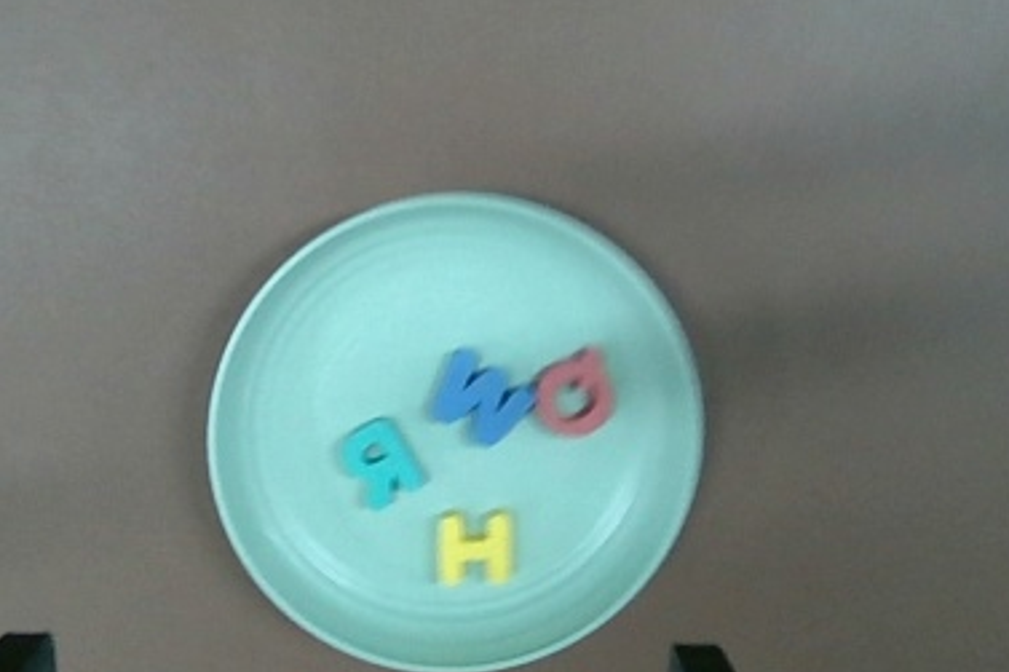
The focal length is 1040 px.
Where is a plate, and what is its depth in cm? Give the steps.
Pixel: (456, 408)
Endpoints: (210, 433), (702, 433)
Size in the image = 702 − 210 = 492 px
True size ≈ 20.1 cm
Distance from the camera = focal length × true size / size in the image = 1040 × 20.1 / 492 = 42.5 cm
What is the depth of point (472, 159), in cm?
43.3
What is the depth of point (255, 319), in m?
0.413
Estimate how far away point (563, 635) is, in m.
0.437
